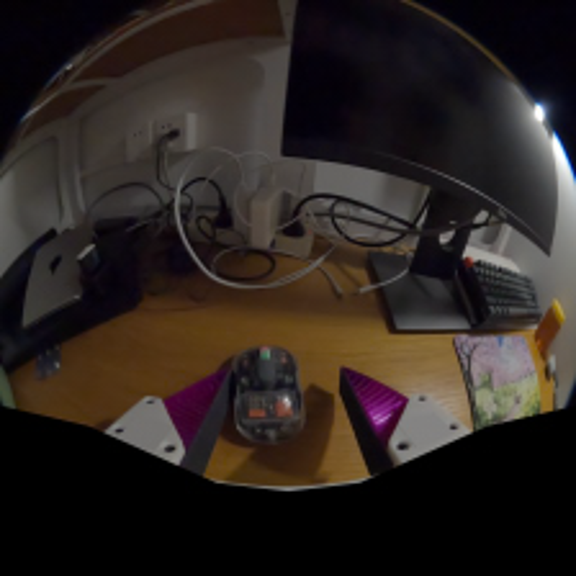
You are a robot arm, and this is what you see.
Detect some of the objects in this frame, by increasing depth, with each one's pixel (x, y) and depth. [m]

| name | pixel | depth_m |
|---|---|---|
| white power adapter | [266, 207] | 0.294 |
| white wall socket | [186, 124] | 0.310 |
| white wall socket | [137, 140] | 0.312 |

